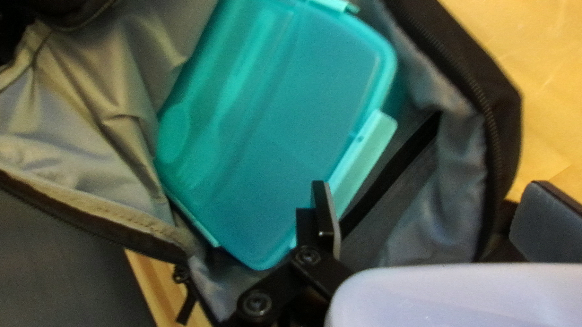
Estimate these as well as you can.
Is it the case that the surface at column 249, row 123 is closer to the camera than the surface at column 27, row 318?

Yes.

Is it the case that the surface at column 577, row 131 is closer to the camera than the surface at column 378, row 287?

No.

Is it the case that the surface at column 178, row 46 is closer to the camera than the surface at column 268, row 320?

No.

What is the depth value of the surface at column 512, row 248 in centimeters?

23.6 centimetres.

